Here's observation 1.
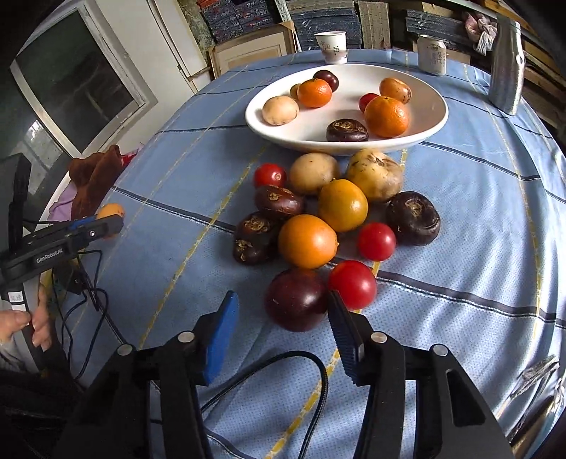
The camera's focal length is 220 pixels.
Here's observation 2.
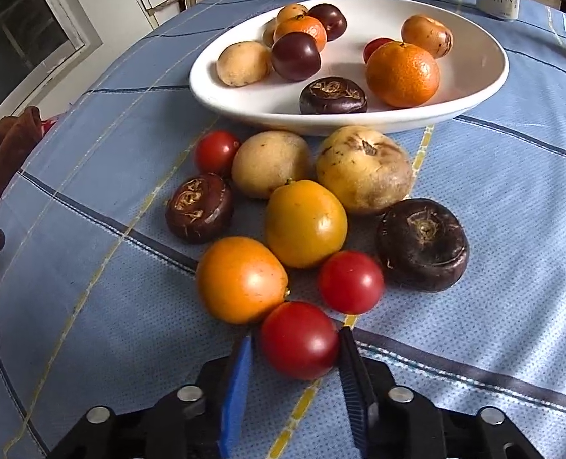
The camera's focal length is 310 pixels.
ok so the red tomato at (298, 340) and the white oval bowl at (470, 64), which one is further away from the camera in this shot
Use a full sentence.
Comparing the white oval bowl at (470, 64) and the red tomato at (298, 340), the more distant object is the white oval bowl.

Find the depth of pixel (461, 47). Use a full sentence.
From where the picture was taken, pixel (461, 47) is about 20.3 centimetres away.

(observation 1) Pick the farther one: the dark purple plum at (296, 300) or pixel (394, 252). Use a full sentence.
Between pixel (394, 252) and the dark purple plum at (296, 300), the one that lies farther from the camera is pixel (394, 252).

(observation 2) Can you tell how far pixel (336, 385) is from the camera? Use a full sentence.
The distance between the camera and pixel (336, 385) comes out to 11.3 centimetres.

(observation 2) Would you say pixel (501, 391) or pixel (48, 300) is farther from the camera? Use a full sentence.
Measured from the camera, the farther of pixel (501, 391) and pixel (48, 300) is pixel (48, 300).

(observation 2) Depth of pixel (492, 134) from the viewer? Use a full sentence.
By my estimate, pixel (492, 134) is 16.6 centimetres from the camera.

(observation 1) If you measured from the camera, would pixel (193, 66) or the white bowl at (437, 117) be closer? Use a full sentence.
Of the white bowl at (437, 117) and pixel (193, 66), the one nearer the lens is the white bowl at (437, 117).

